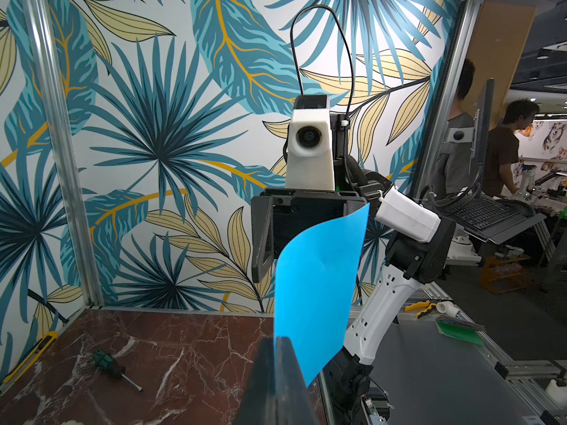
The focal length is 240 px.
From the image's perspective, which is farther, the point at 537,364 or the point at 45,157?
the point at 537,364

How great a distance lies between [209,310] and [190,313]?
0.309 ft

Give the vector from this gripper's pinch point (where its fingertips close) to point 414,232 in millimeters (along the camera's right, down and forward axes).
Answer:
(246, -16, 360)

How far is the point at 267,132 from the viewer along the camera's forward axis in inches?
26.33

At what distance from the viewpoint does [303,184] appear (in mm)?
252

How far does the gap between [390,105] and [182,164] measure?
612mm

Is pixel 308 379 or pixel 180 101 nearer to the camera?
pixel 308 379

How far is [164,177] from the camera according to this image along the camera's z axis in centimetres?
69.2

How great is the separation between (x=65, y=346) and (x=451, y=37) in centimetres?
127.7

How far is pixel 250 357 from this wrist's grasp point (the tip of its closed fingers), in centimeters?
65.5

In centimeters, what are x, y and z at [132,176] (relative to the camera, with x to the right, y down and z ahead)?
(-45.0, -9.9, 68.5)

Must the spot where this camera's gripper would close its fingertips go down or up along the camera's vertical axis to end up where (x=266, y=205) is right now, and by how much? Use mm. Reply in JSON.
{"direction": "up", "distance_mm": 56}

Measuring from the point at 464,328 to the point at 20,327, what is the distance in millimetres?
1260

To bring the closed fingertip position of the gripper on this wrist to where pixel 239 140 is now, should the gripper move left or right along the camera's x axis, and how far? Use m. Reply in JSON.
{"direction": "left", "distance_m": 0.124}

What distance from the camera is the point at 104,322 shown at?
0.693 meters

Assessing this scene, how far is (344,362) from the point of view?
51.5 centimetres

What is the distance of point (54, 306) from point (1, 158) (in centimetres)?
39.8

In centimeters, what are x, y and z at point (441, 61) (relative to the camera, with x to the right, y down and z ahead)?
(42.4, -38.4, 65.9)

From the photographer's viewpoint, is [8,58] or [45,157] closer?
[8,58]

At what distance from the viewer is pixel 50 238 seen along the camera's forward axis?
63.2cm

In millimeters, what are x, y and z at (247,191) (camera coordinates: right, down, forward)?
(-111, -60, 722)

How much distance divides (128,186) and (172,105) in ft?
0.866

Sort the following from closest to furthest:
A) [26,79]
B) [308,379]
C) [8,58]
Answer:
[308,379], [8,58], [26,79]

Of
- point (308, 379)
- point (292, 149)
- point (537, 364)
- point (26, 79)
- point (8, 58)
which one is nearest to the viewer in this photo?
point (308, 379)

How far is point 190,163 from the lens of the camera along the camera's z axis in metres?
0.683

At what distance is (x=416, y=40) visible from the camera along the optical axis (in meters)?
0.635

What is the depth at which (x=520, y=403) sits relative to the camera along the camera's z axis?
24.45 inches
